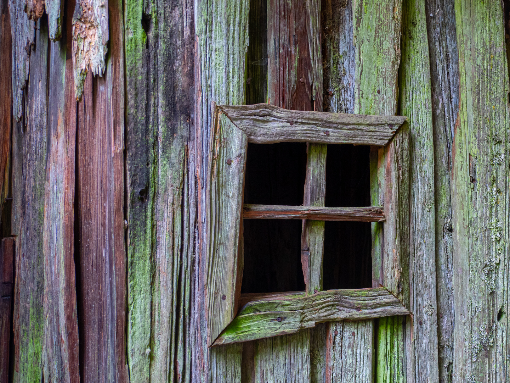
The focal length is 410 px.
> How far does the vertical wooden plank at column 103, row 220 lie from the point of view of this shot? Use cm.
Roughly 110.4 cm from the viewpoint.
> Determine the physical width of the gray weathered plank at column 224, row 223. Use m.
Probably around 0.078 m.
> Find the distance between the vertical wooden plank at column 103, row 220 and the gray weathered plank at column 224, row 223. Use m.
It comes to 0.330 m.
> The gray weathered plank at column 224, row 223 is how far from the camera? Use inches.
Approximately 41.3 in.
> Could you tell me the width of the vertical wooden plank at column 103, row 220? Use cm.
Close to 10.9 cm.
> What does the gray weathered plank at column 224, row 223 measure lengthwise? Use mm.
I'd say 595 mm.
